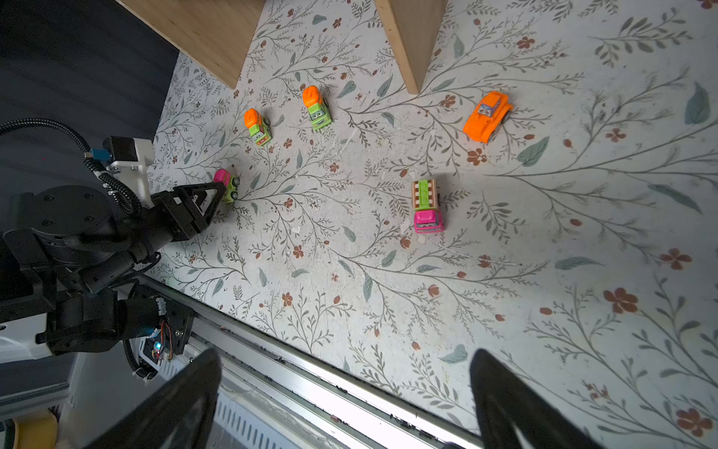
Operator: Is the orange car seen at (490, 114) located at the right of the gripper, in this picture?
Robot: Yes.
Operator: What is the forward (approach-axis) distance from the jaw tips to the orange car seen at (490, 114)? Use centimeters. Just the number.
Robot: 20.2
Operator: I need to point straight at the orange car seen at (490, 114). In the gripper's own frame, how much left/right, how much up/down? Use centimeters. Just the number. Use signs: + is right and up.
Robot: 14.5, 6.2
